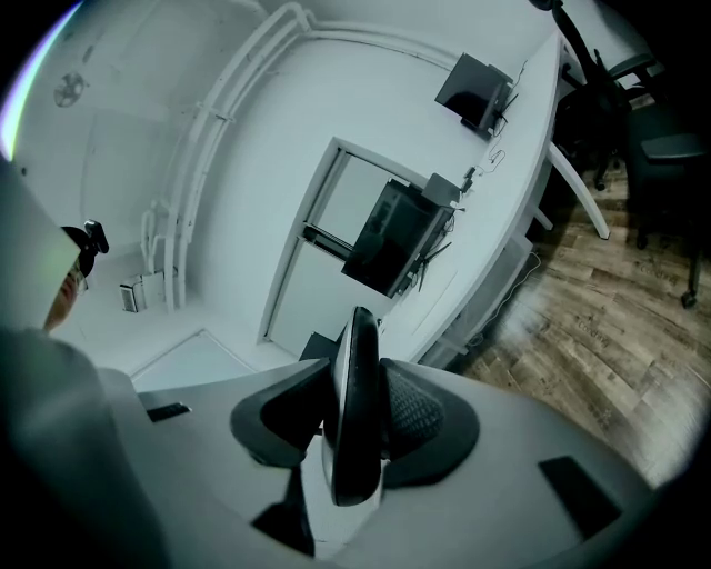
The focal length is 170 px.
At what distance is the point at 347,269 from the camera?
1008mm

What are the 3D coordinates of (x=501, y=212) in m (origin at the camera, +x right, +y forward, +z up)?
(0.548, 0.492, 0.256)

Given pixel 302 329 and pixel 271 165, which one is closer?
pixel 271 165

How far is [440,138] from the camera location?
88.7 centimetres

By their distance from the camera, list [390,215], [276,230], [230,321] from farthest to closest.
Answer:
[230,321]
[276,230]
[390,215]

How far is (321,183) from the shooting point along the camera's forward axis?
1.281 metres

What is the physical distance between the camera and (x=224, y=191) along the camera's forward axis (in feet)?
4.210

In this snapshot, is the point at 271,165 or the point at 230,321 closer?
the point at 271,165

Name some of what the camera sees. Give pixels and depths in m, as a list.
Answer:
- mouse (357,413): 0.076 m

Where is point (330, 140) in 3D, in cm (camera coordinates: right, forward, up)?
(-18.8, 102.1, 103.0)

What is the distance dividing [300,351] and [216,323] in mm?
1085

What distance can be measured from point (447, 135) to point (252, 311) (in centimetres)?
229.5

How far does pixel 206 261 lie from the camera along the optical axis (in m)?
1.555

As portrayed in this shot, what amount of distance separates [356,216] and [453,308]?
3.461ft

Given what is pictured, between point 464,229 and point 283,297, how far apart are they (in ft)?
5.321

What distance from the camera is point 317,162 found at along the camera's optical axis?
108.5cm

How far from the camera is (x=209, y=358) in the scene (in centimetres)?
131.4

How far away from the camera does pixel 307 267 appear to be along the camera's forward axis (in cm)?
149.2
